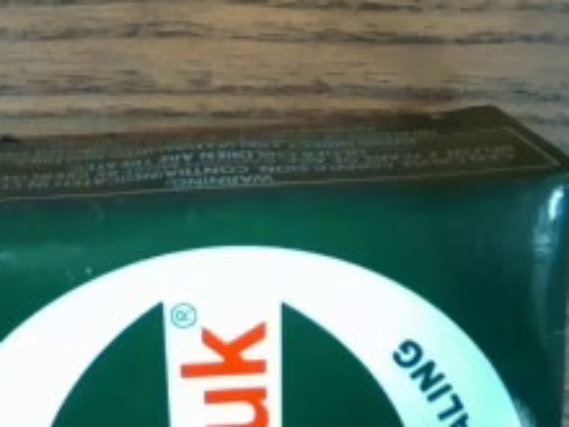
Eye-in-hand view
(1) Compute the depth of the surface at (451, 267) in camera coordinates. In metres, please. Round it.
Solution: 0.08 metres
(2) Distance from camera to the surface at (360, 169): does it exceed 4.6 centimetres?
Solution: yes
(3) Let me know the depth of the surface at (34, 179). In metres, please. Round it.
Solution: 0.08 metres
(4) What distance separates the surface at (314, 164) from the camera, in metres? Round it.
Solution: 0.08 metres
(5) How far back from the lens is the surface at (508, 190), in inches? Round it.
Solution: 3 inches
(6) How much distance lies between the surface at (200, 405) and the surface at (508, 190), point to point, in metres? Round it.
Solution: 0.03 metres
